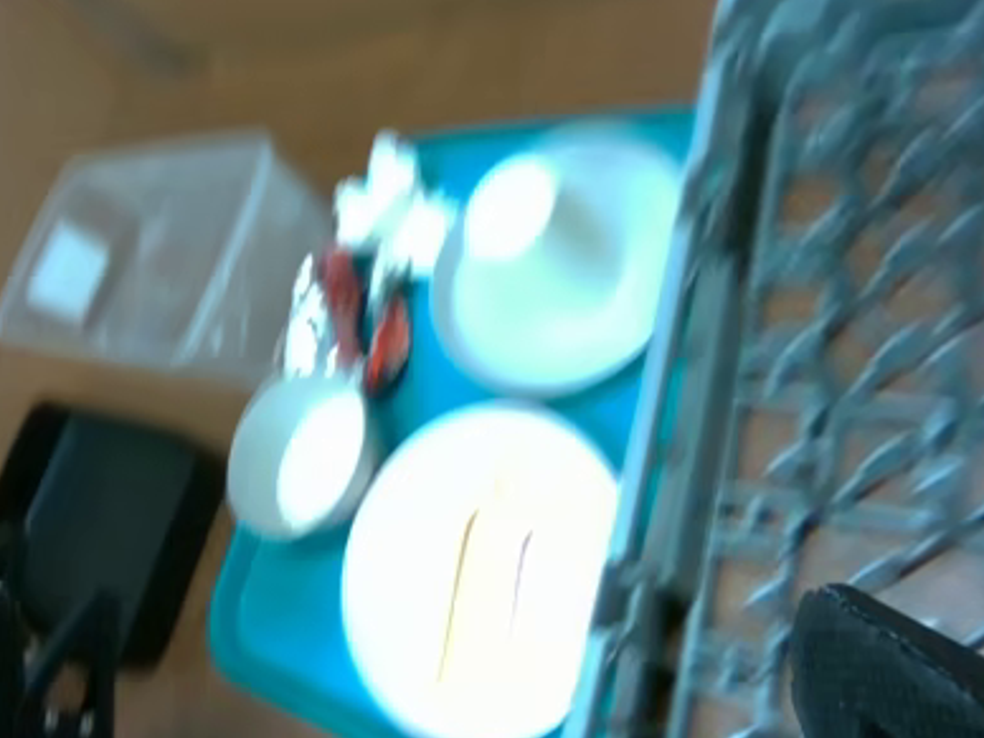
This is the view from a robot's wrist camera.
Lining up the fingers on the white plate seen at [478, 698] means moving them 38 mm to the right and 300 mm down.
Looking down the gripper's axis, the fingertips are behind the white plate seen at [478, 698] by 250 mm.
